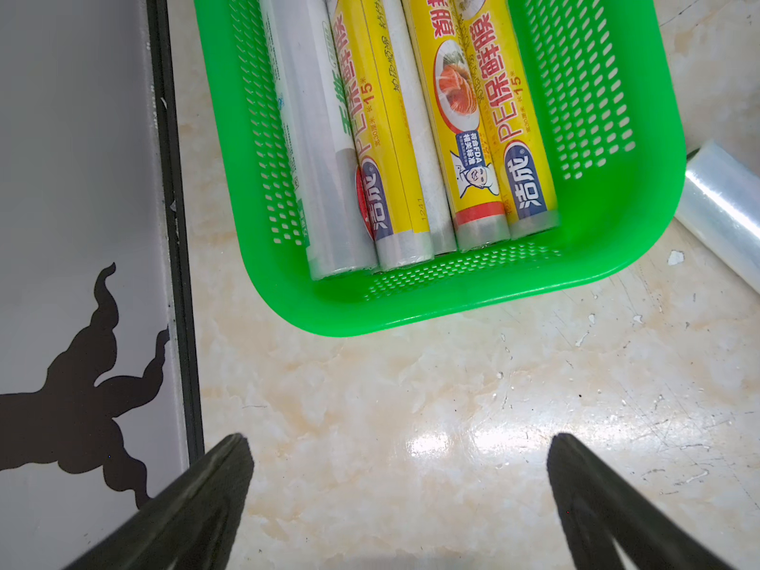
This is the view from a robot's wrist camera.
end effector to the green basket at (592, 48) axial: 18cm
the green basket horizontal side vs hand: right
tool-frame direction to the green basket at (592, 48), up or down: up
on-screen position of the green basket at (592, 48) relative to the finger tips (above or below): above
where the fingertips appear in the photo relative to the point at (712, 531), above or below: above
